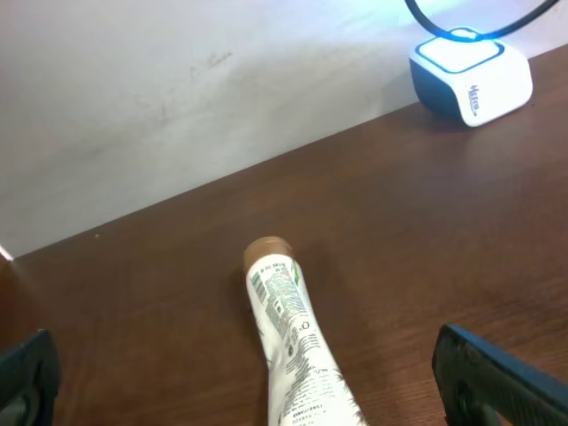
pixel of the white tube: (289, 331)
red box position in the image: Red box not found
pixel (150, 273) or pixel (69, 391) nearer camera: Pixel (69, 391)
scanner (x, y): (470, 81)
